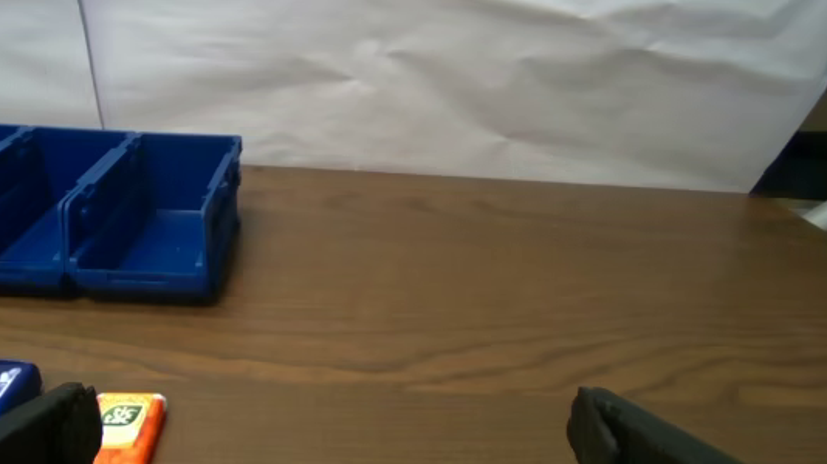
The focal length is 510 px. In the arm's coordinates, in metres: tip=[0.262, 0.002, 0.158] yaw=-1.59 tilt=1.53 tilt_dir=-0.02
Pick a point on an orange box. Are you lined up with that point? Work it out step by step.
Orange box: at (133, 412)
Where the gripper would land, going straight down: below the image
Error right in the image ≈ -0.105 m
Error up in the image ≈ 0.114 m
Image right, in the arm's axes = (cos(yaw), sin(yaw)) = (cos(-1.59), sin(-1.59)) = (-0.019, -1.000)
Image up, in the arm's axes = (-sin(yaw), cos(yaw)) = (1.000, -0.019)
Move = error right × image right + error up × image up = -0.105 × (-0.019, -1.000) + 0.114 × (1.000, -0.019) = (0.116, 0.103) m
New position = tip + move = (0.262, 0.002) + (0.116, 0.103) = (0.378, 0.105) m
Length of the move = √(0.116² + 0.103²) = 0.155 m
Lined up (within 0.02 m)? 0.155 ≥ 0.02, so no
